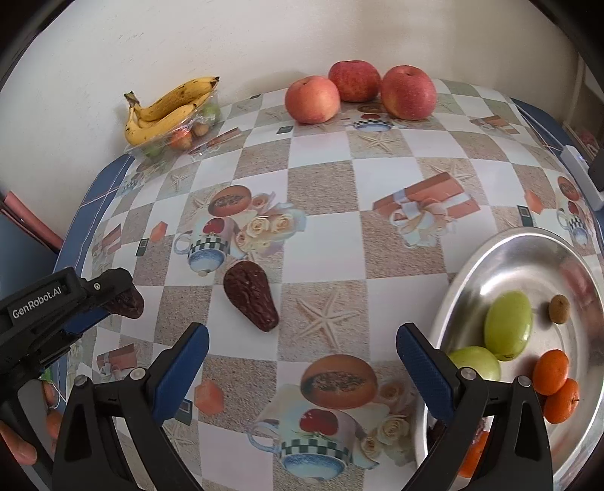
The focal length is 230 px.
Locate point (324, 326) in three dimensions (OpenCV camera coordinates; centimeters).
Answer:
(1.6, 4.7, 15.7)

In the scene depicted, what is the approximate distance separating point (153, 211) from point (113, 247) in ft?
0.298

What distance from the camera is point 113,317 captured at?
0.206 metres

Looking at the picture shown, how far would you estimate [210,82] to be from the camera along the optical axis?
0.814 ft

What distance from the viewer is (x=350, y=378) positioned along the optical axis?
137mm

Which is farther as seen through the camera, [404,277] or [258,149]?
[258,149]

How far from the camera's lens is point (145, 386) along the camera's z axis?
0.057 metres

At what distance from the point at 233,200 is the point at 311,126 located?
13.9 cm

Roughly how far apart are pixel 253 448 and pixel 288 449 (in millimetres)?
27

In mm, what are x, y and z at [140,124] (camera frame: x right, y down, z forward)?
(-298, -251, 300)

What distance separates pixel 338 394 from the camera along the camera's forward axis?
134mm

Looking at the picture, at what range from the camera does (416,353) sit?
0.084m

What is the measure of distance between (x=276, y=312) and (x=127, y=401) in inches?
4.66

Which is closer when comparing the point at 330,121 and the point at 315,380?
the point at 315,380

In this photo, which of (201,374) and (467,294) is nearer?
(467,294)

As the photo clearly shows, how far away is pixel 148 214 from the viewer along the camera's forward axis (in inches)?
10.26

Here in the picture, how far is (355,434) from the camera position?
11.8 cm
